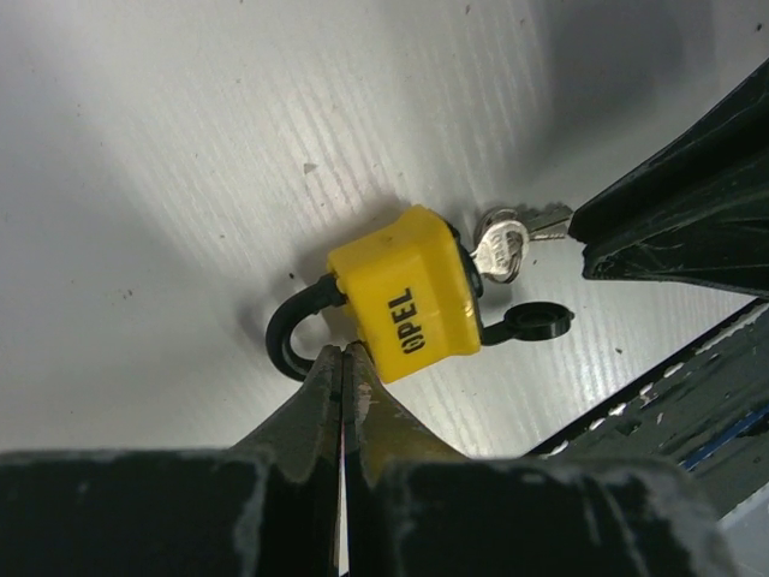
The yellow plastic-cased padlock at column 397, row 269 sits 14.7 cm from the camera.
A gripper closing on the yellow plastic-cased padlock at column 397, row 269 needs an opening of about 3.5 cm.
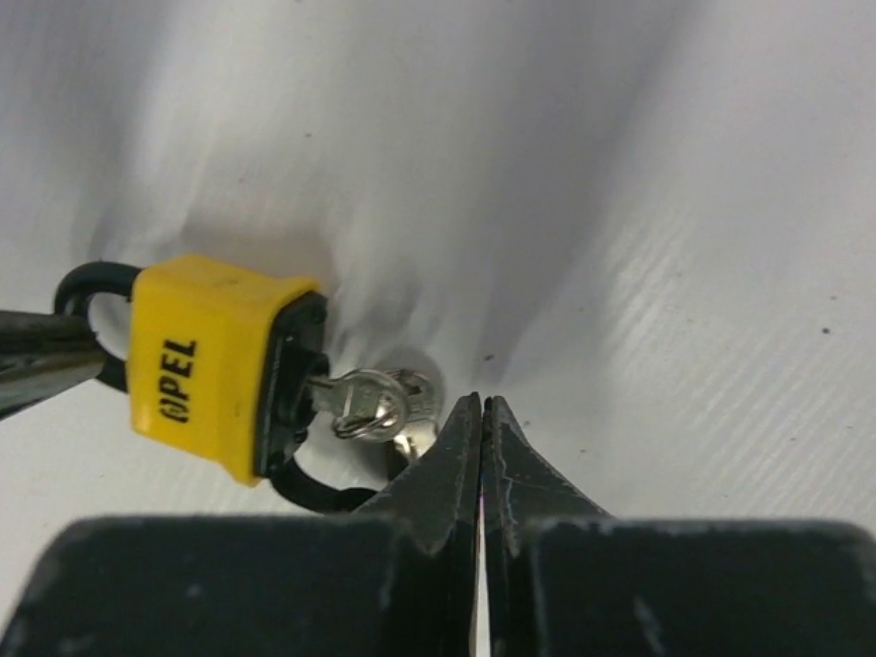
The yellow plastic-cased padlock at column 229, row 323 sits 12.5 cm from the camera.
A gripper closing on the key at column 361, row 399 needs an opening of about 2.3 cm.
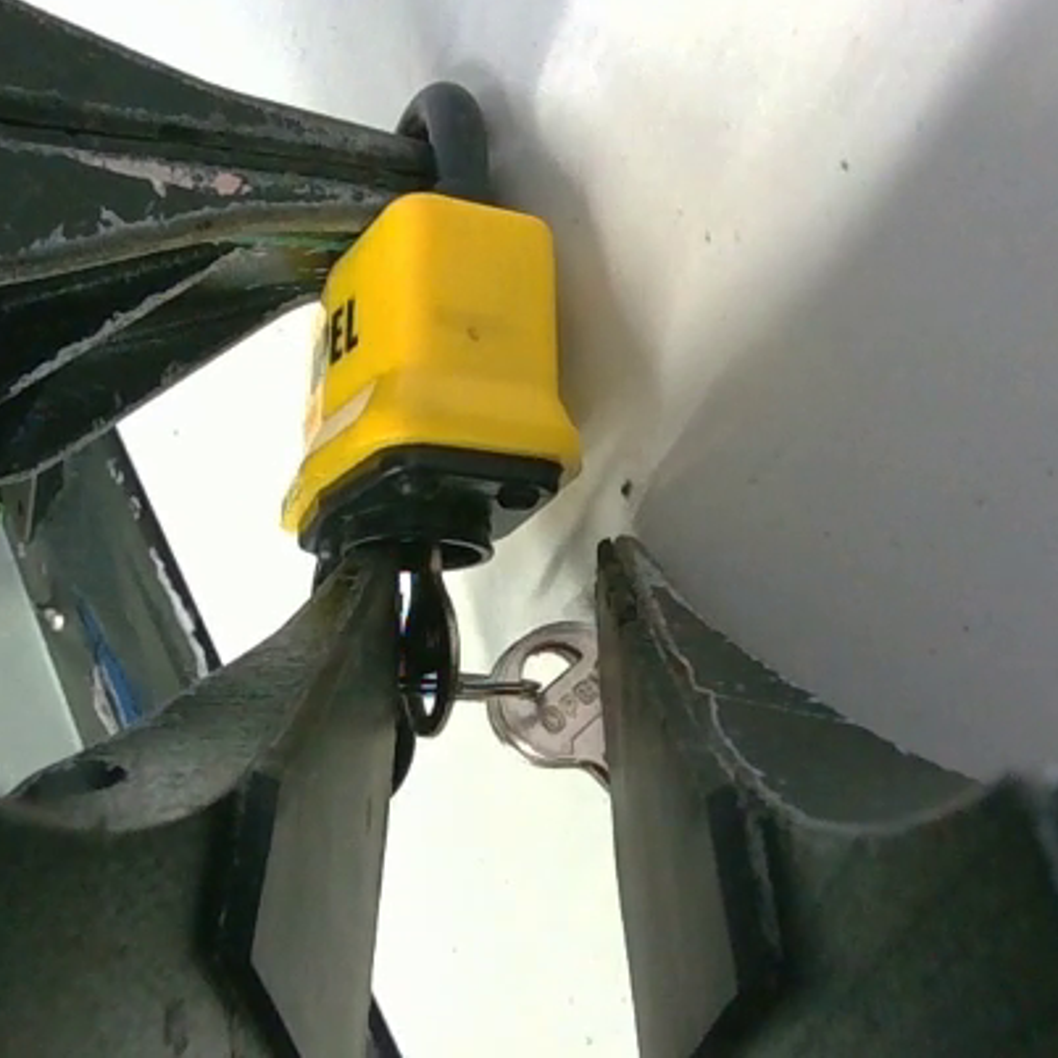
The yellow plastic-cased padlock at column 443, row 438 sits 12.7 cm from the camera.
